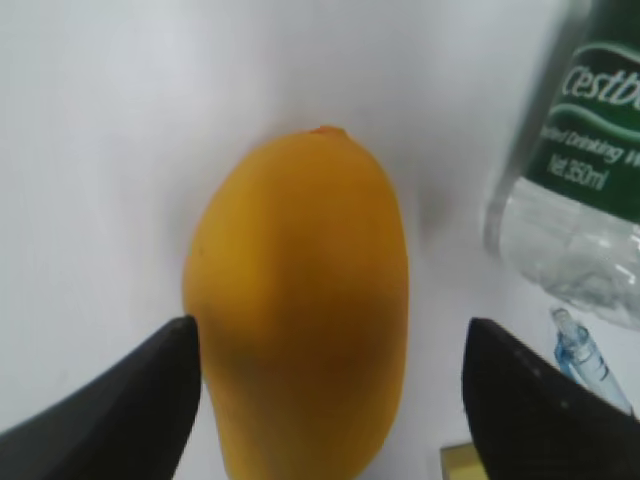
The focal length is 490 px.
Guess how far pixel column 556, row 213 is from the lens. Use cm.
Roughly 13.1 cm.
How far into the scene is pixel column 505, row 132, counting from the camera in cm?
About 16.2 cm from the camera.
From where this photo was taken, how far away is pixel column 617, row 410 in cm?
I'd say 8.0 cm.
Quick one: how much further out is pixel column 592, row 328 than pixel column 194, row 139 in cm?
The gap is 3.4 cm.
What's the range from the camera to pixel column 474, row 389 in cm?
Estimated at 11.2 cm.
